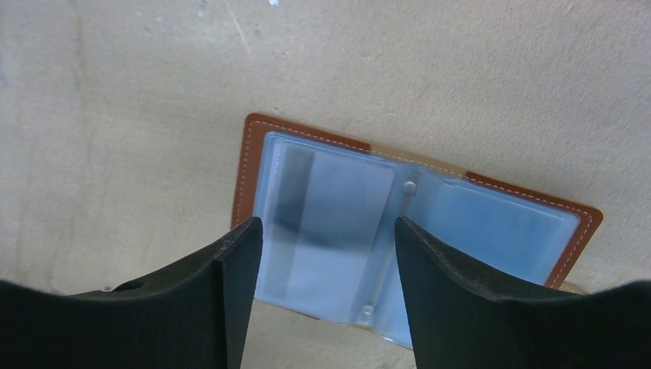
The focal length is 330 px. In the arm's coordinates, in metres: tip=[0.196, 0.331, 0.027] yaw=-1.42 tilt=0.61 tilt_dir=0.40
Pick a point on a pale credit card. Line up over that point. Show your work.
Pale credit card: pixel (338, 223)
Spot straight below the gripper: (333, 212)
Error right in the picture ≈ 0.002 m
Error up in the picture ≈ -0.005 m
Picture right, in the arm's axes = (cos(yaw), sin(yaw)) = (cos(-1.42), sin(-1.42)) = (0.150, -0.989)
Picture up, in the arm's axes = (-sin(yaw), cos(yaw)) = (0.989, 0.150)
Move = error right × picture right + error up × picture up = 0.002 × (0.150, -0.989) + (-0.005) × (0.989, 0.150) = (-0.005, -0.003) m
Goal = tip + move = (0.196, 0.331) + (-0.005, -0.003) = (0.191, 0.328) m
Distance to move = √((-0.005)² + (-0.003)²) = 0.006 m
Lined up before moving (within 0.02 m)? 0.006 < 0.02, so yes
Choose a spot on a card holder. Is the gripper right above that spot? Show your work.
Card holder: pixel (491, 219)
Spot straight below the gripper: (333, 212)
Error right in the picture ≈ 0.073 m
Error up in the picture ≈ 0.001 m
Picture right, in the arm's axes = (cos(yaw), sin(yaw)) = (cos(-1.42), sin(-1.42)) = (0.150, -0.989)
Picture up, in the arm's axes = (-sin(yaw), cos(yaw)) = (0.989, 0.150)
Move = error right × picture right + error up × picture up = 0.073 × (0.150, -0.989) + 0.001 × (0.989, 0.150) = (0.012, -0.072) m
Goal = tip + move = (0.196, 0.331) + (0.012, -0.072) = (0.208, 0.259) m
Distance to move = √(0.012² + (-0.072)²) = 0.073 m
Lined up (within 0.02 m)? 0.073 ≥ 0.02, so no
